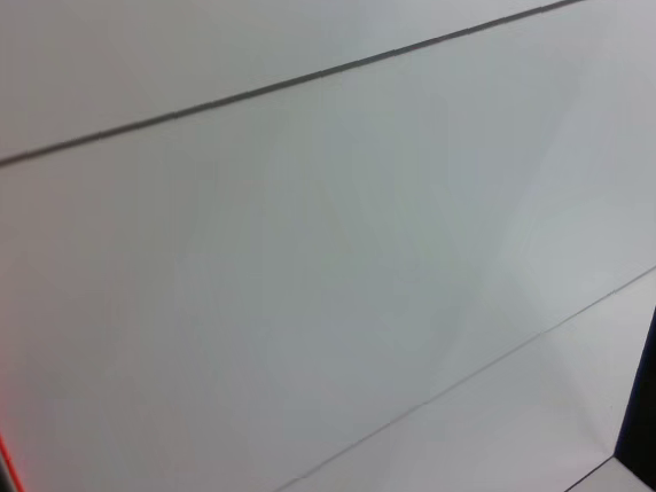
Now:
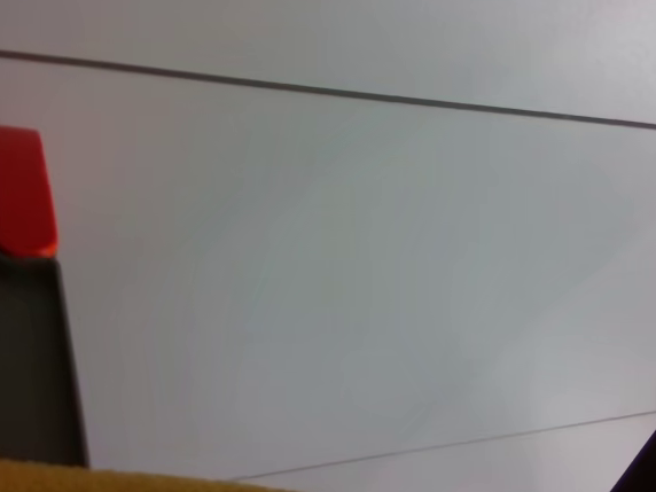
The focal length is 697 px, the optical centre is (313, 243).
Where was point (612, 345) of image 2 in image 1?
[590, 226]
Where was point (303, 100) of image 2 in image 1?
[190, 123]
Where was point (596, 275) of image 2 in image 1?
[548, 170]
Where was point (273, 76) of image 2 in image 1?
[150, 112]
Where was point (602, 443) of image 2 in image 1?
[618, 317]
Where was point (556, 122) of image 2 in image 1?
[448, 45]
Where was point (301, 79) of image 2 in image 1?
[179, 105]
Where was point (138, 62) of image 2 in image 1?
[8, 153]
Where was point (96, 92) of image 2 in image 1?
out of view
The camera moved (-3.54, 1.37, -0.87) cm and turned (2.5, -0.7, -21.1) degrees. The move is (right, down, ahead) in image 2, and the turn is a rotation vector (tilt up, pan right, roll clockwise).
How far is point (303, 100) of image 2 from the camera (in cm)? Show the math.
Match in image 1: (190, 123)
Lens distortion: small
With the camera's turn undone = (190, 123) rotated by (-2.5, 0.7, 21.1) degrees = (245, 119)
Parallax in x = 245 - 303 = -58 px
Pixels from centre = 245 - 313 = -68 px
Depth = (focal length * move right - pixels from centre * move ahead) / parallax = (697 * (-3.54) - (-68) * (-0.87)) / (-58) = (-2467.38 - 59.16) / (-58) = -2526.54 / (-58) = 43.6 cm
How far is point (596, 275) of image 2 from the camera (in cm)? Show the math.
Match in image 1: (548, 170)
Lens distortion: small
With the camera's turn undone = (548, 170) rotated by (-2.5, 0.7, 21.1) degrees = (562, 291)
Parallax in x = 562 - 596 = -34 px
Pixels from centre = 562 - 313 = 249 px
Depth = (focal length * move right - pixels from centre * move ahead) / parallax = (697 * (-3.54) - 249 * (-0.87)) / (-34) = (-2467.38 - (-216.63)) / (-34) = -2250.75 / (-34) = 66.2 cm
